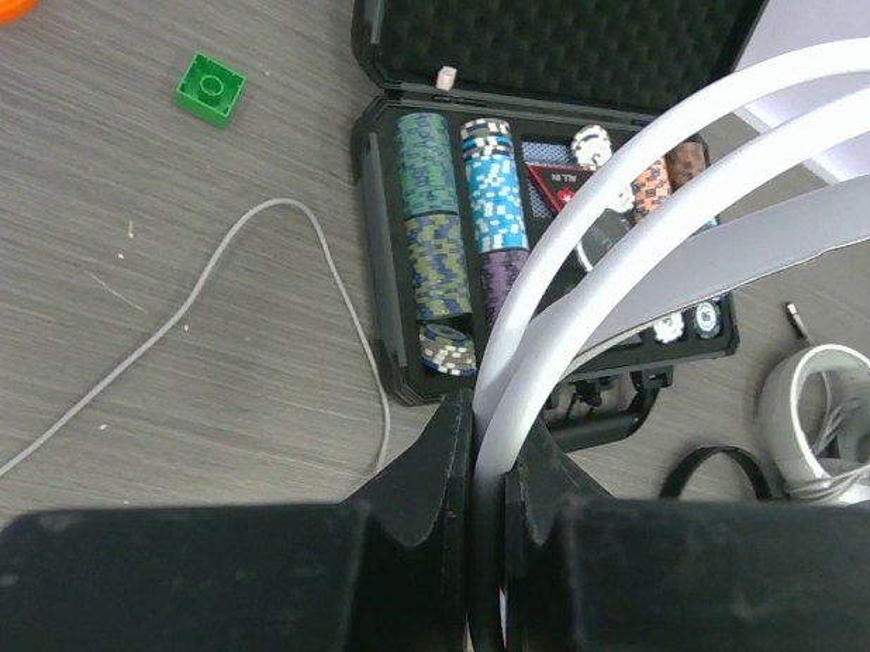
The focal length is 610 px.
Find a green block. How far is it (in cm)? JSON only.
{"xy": [211, 85], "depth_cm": 38.5}
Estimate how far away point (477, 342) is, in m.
0.42
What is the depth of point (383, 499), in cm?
8.5
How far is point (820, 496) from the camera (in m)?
0.58
